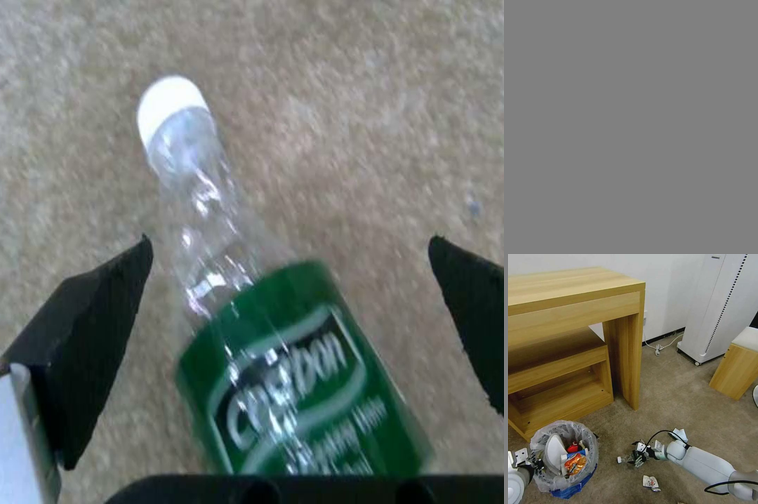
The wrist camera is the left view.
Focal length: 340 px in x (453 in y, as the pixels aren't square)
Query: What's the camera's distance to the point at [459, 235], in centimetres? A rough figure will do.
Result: The depth is 17 cm.
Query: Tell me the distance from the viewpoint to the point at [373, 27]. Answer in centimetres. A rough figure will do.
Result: Its depth is about 21 cm.
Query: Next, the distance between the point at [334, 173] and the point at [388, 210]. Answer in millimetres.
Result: About 31 mm.
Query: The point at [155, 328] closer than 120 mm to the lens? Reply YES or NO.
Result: NO
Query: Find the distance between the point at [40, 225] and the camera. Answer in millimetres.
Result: Somewhere near 168 mm.
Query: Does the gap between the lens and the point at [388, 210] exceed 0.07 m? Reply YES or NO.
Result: YES
